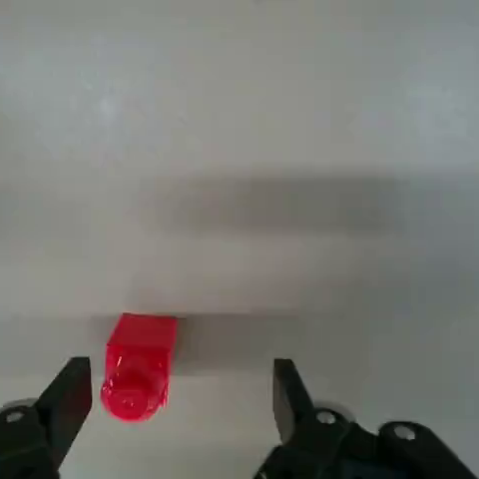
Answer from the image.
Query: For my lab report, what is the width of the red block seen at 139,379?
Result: 3.0cm
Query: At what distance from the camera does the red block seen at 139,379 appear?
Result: 16.8cm
